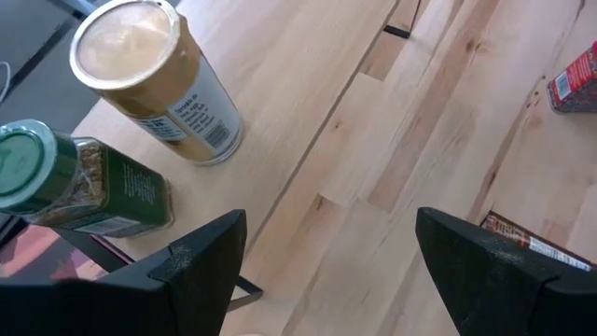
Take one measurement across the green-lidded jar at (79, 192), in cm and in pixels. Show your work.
True size ≈ 5.3 cm
Edge pixels: (69, 229), (96, 139)
Size in pixels = sqrt((96 - 69)^2 + (229 - 139)^2) = 94 px
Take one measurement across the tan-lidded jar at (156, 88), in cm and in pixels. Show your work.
True size ≈ 5.5 cm
Edge pixels: (133, 120), (194, 40)
Size in pixels = sqrt((194 - 133)^2 + (120 - 40)^2) = 101 px
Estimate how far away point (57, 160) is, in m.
0.138
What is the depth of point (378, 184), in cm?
37.1
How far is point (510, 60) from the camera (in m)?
0.403
